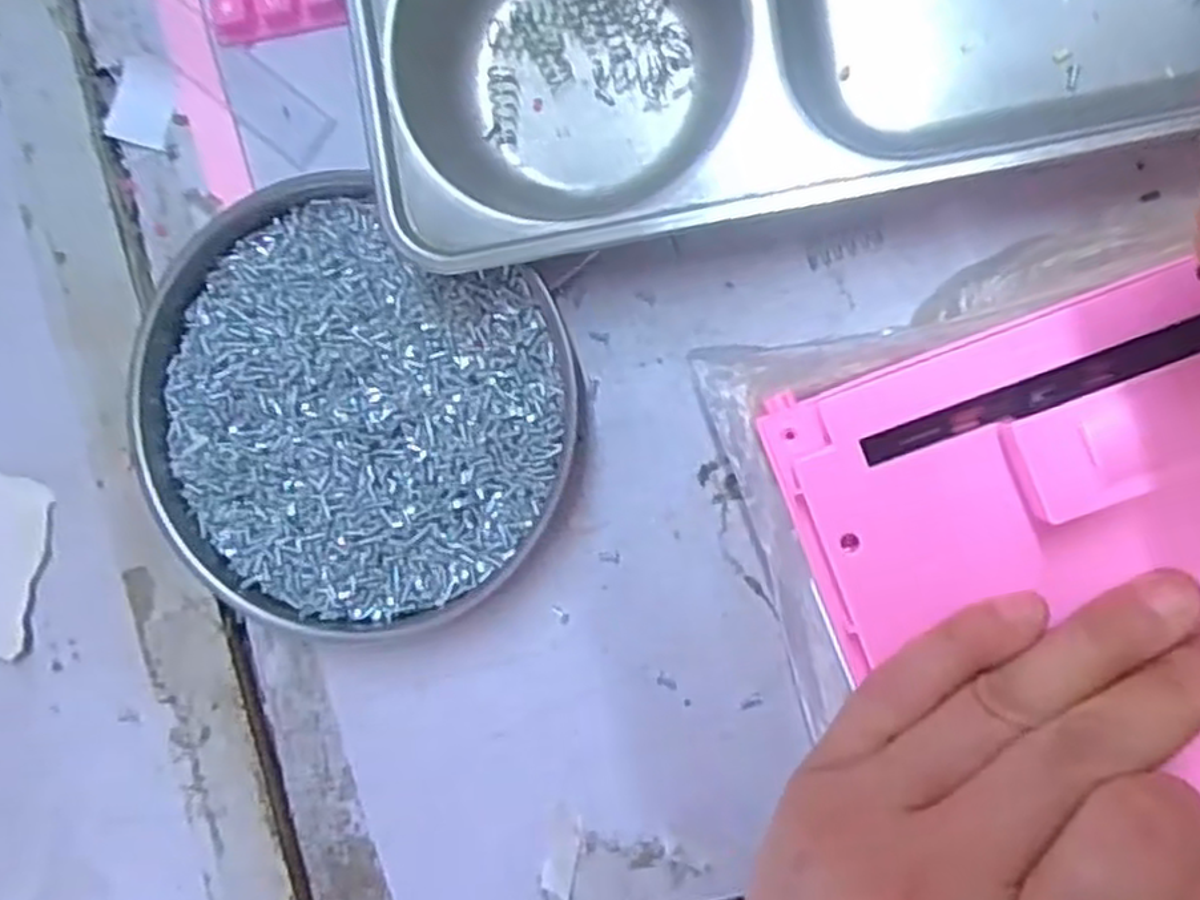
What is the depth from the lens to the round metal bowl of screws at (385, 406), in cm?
28.7
